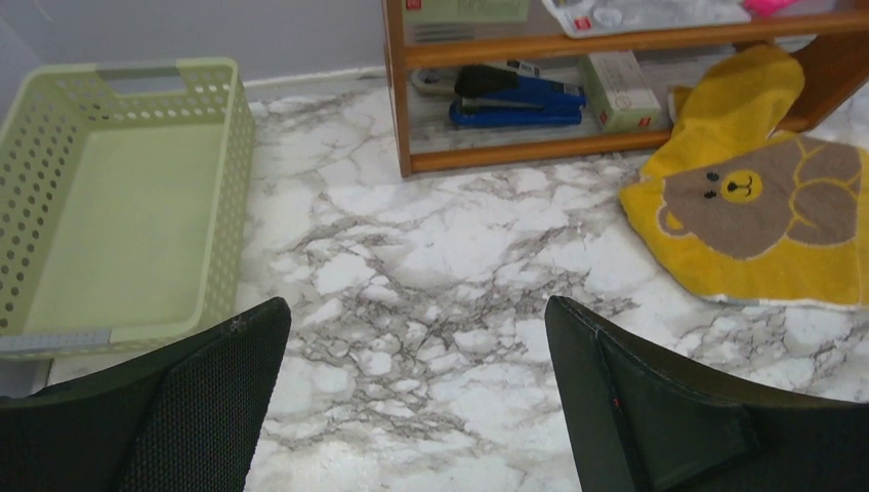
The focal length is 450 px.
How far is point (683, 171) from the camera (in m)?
0.45
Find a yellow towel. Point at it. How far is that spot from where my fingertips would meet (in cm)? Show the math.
Where the fingertips would meet: pixel (416, 307), depth: about 14.9 cm
Yellow towel: pixel (746, 209), depth: about 44.8 cm
Ahead = object depth - fingertip depth = 44.8 - 14.9 = 29.9 cm
Right of the fingertips: about 32.2 cm
Down from the fingertips: about -6.2 cm
Distance = sqrt(ahead^2 + right^2 + down^2) = sqrt(29.9^2 + 32.2^2 + (-6.2)^2) = 44.4 cm
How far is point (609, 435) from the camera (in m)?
0.10
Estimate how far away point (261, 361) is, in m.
0.12
